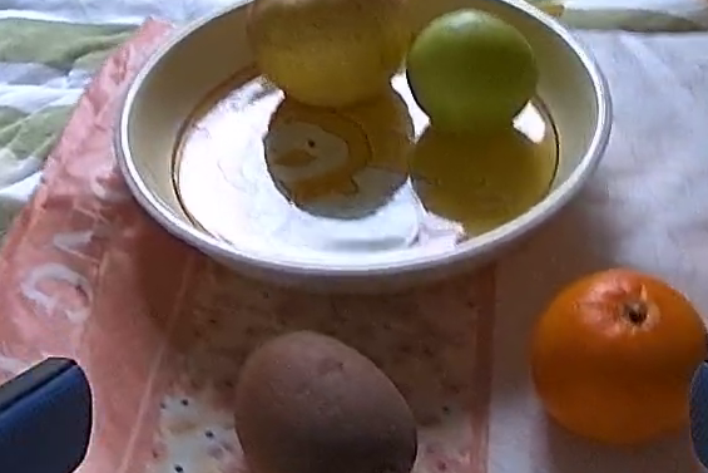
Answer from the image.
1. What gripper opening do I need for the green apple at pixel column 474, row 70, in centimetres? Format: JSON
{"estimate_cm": 5.3}
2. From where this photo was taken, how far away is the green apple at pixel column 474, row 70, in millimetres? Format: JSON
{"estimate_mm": 369}
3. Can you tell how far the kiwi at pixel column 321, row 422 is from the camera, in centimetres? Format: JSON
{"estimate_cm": 25.8}
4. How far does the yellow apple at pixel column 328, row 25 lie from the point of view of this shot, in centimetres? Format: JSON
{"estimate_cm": 37.7}
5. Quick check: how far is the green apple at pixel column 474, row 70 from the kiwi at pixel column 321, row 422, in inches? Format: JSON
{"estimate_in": 6.5}
